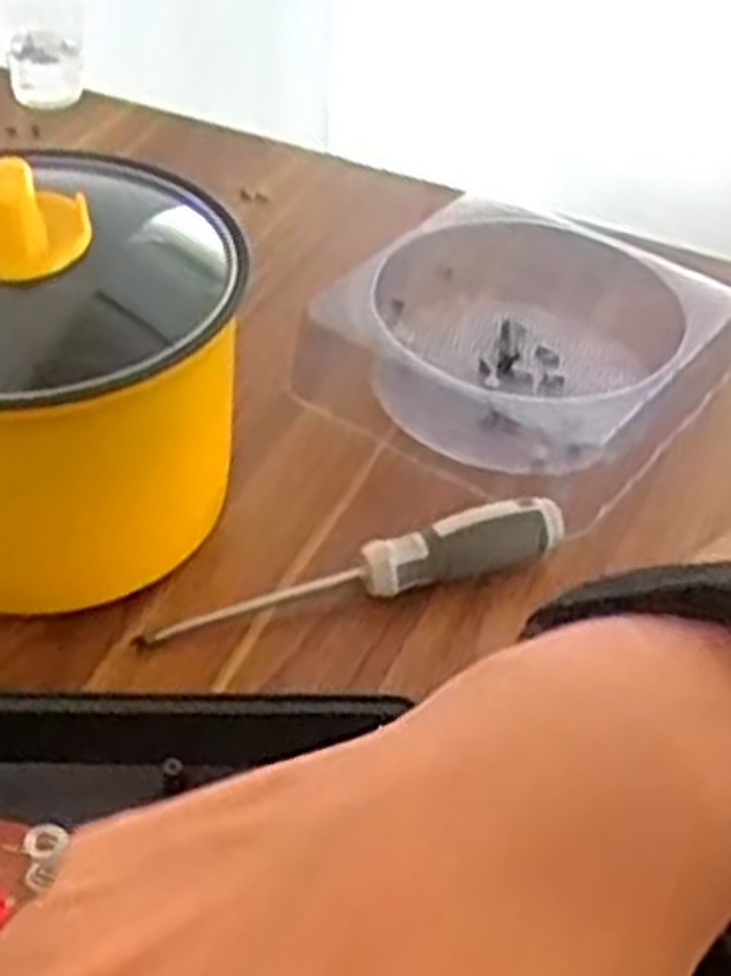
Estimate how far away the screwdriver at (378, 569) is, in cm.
53.0
